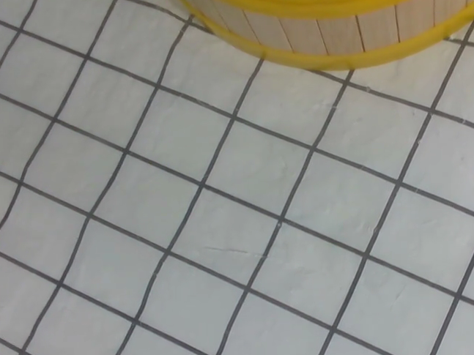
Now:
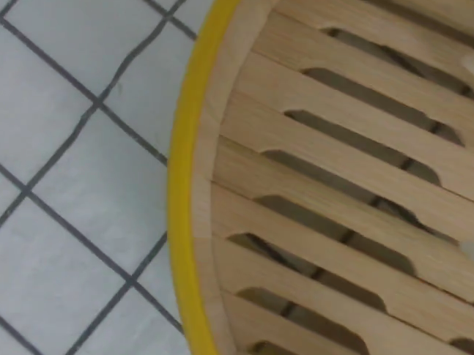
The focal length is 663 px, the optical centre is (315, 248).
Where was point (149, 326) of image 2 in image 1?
[136, 14]
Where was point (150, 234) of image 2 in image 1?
out of view
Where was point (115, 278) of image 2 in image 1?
out of view
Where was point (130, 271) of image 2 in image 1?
out of view
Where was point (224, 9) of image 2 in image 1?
out of view
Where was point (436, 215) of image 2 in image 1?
out of view
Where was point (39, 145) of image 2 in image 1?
out of view
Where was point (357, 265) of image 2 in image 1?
out of view
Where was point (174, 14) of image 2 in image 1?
out of view
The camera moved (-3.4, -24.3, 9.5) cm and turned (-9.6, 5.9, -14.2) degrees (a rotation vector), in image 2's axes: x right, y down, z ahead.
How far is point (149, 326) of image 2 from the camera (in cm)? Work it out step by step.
In image 1: (136, 14)
Lens distortion: small
Corrected for the turn = (136, 14) rotated by (9.6, -5.9, 14.2) degrees = (128, -181)
Disparity in y = -181 - 326 = -507 px
Pixels from centre = -181 - 248 = -429 px
Depth = (focal length * move down - pixels from centre * move ahead) / disparity = (663 * (-24.3) - (-429) * 9.5) / (-507) = (-16110.9 - (-4075.5)) / (-507) = -12035.4 / (-507) = 23.7 cm
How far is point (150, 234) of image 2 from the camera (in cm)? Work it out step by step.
In image 1: out of view, so can't triangulate
Depth by eye ~ 24.2 cm
